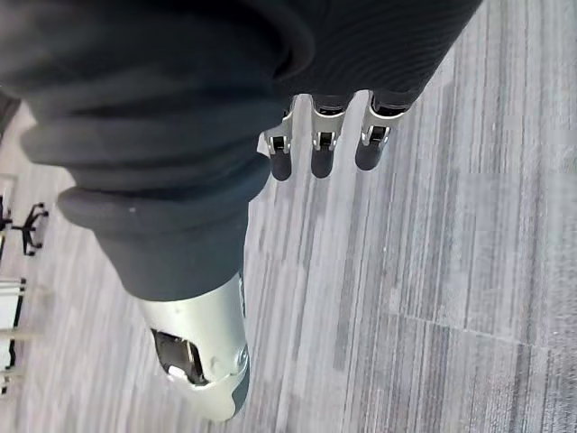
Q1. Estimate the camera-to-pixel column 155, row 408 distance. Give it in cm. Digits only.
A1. 109.2

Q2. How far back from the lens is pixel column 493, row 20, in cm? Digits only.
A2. 54.3

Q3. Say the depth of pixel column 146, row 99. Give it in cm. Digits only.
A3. 4.1

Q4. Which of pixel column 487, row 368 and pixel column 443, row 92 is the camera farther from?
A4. pixel column 443, row 92

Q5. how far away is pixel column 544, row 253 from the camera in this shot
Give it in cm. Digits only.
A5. 45.1

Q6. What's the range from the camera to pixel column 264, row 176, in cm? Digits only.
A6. 6.6

